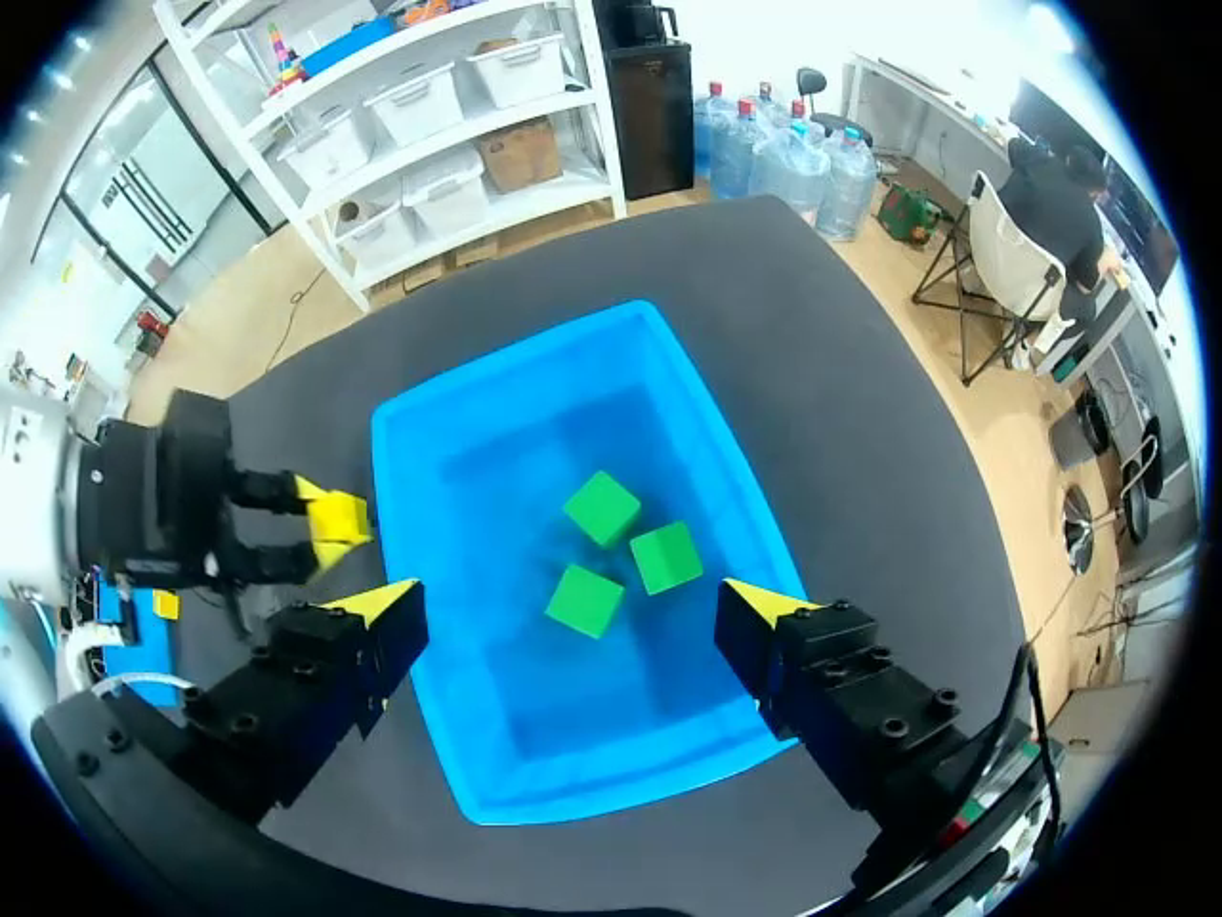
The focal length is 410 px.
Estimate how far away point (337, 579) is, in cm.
25.1
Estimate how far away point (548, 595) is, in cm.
22.1
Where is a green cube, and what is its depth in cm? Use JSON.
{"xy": [669, 562], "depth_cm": 18.7}
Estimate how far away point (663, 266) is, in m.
0.31
